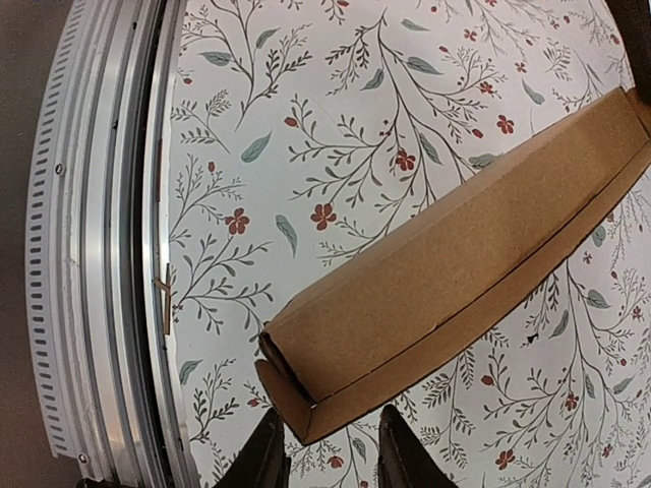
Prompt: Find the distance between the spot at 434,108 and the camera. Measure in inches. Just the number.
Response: 9.9

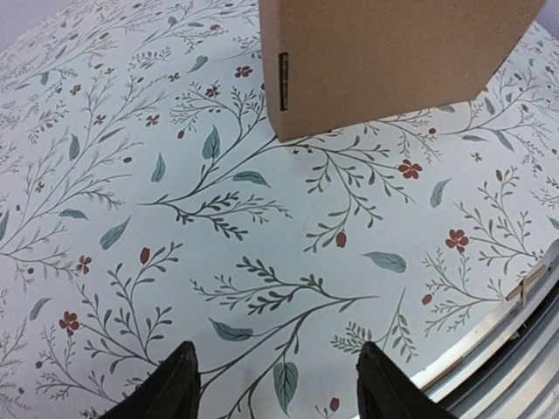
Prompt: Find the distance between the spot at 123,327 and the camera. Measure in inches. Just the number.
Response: 6.7

